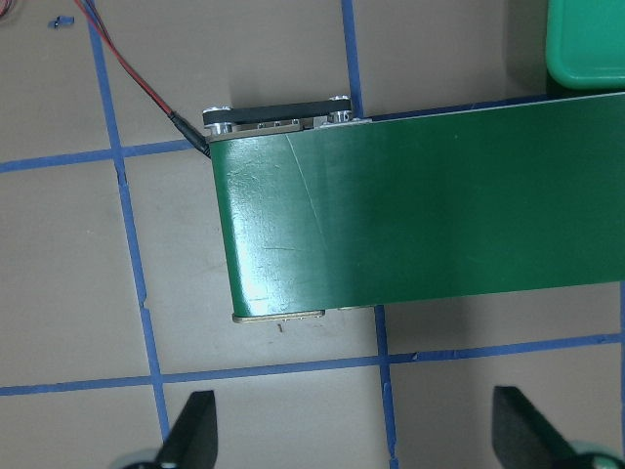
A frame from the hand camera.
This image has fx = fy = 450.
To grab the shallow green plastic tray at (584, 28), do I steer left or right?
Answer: It's right for the shallow green plastic tray at (584, 28).
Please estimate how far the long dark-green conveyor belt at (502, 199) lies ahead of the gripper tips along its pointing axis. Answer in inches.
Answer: The long dark-green conveyor belt at (502, 199): 8.4 inches.
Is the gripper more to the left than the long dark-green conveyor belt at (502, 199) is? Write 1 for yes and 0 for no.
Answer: 1
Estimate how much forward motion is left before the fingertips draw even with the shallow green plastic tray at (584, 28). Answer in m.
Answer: Roughly 0.270 metres ahead of the tips.
